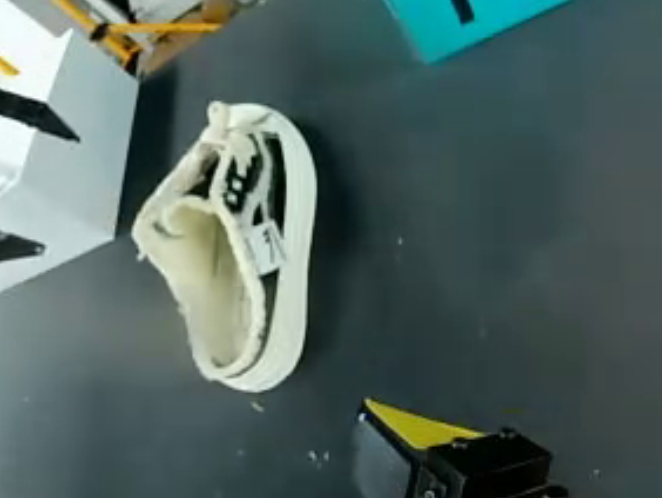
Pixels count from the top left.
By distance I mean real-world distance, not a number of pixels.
The spot at column 247, row 111 from the spot at column 52, row 212, distance? Answer in a sentence. -> The Euclidean distance from the spot at column 247, row 111 to the spot at column 52, row 212 measures 0.251 meters.
Which is at a greater distance from the camera, the spot at column 97, row 29 or the spot at column 473, row 224? Answer in a sentence. -> Between the spot at column 97, row 29 and the spot at column 473, row 224, the object deeper in the scene is the spot at column 97, row 29.
Between the spot at column 132, row 400 and the spot at column 318, row 130, what's the distance? Reply in plain English. -> Straight-line distance, the spot at column 132, row 400 to the spot at column 318, row 130: 0.305 meters.
